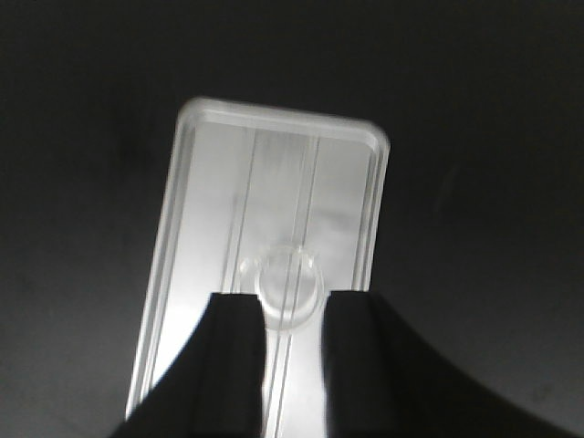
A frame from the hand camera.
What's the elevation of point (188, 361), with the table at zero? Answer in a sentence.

Relative to the table, the height of point (188, 361) is 22.2 centimeters.

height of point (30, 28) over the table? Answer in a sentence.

Measured up from the table, point (30, 28) is at 0.0 centimeters.

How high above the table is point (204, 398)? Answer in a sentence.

Point (204, 398) is 23.1 centimeters above the table.

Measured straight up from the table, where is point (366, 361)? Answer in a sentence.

Relative to the table, the height of point (366, 361) is 21.9 centimeters.

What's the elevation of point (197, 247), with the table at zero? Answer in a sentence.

Point (197, 247) is 0.0 centimeters above the table.

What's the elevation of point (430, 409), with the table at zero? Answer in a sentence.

Measured up from the table, point (430, 409) is at 23.7 centimeters.

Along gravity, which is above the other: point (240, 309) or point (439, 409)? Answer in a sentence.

The one that's higher is point (439, 409).

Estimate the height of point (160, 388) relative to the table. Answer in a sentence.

Measured up from the table, point (160, 388) is at 22.9 centimeters.

